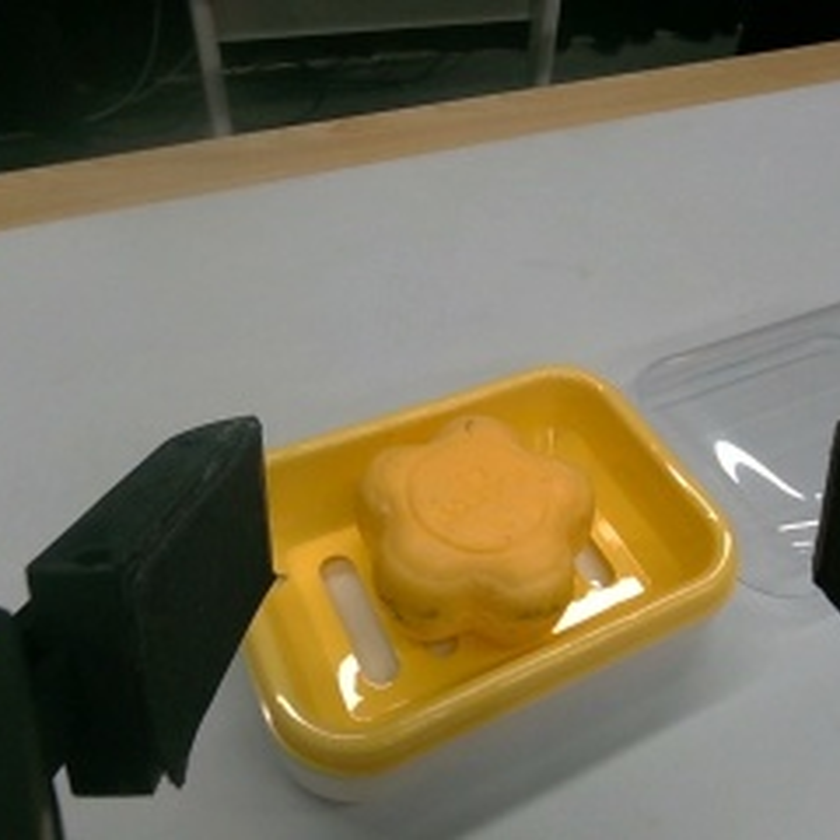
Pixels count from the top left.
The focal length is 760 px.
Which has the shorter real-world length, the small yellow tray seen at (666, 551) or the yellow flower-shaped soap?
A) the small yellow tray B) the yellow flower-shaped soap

B)

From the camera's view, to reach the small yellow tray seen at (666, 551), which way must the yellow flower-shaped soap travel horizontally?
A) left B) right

B)

